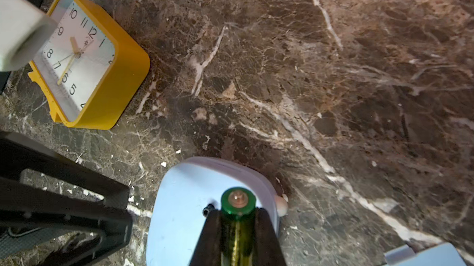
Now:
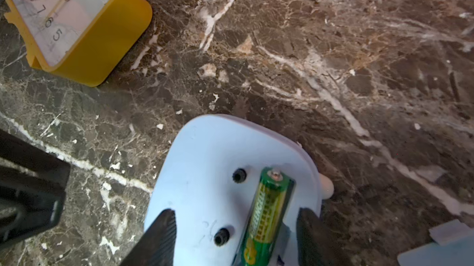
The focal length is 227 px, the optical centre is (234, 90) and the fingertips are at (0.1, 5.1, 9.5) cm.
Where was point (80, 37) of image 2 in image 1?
[93, 94]
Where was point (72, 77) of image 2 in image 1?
[88, 126]
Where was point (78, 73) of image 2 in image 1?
[93, 121]
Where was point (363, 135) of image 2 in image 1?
[329, 172]
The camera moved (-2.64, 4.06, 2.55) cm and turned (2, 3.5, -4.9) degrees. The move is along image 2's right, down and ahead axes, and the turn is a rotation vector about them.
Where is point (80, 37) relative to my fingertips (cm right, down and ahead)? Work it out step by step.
In image 1: (93, 94)
Lens distortion: small
Corrected for the turn = (93, 94) rotated by (-2, -3.5, 4.9) degrees = (73, 89)
Parallax in y = 89 - 37 = 52 px
Pixels from centre = 89 - 90 = -1 px
Depth = (focal length · move down - pixels from centre · move ahead) / parallax = (227 · 4.06 - (-1) · 2.55) / 52 = (921.62 - (-2.55)) / 52 = 924.17 / 52 = 17.8 cm
Right of the camera ≈ -12.1 cm
Down from the camera ≈ -3.9 cm
From the fingertips = (right, down, depth) - fingertips = (-12.1, -3.9, 17.8) - (0.1, 5.1, 9.5) = (-12.2, -9.0, 8.3) cm
Between the fingers? no
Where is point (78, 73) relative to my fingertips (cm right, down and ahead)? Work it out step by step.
In image 1: (93, 121)
Lens distortion: small
Corrected for the turn = (93, 121) rotated by (-2, -3.5, 4.9) degrees = (70, 117)
Parallax in y = 117 - 73 = 44 px
Pixels from centre = 117 - 90 = 27 px
Depth = (focal length · move down - pixels from centre · move ahead) / parallax = (227 · 4.06 - 27 · 2.55) / 44 = (921.62 - 68.85) / 44 = 852.77 / 44 = 19.4 cm
Right of the camera = (x - centre x) · depth / focal length = (78 - 234) · 19.4 / 227 = -13.3 cm
Down from the camera = (y - centre y) · depth / focal length = (73 - 90) · 19.4 / 227 = -1.5 cm
From the fingertips = (right, down, depth) - fingertips = (-13.3, -1.5, 19.4) - (0.1, 5.1, 9.5) = (-13.4, -6.6, 9.9) cm
Between the fingers? no
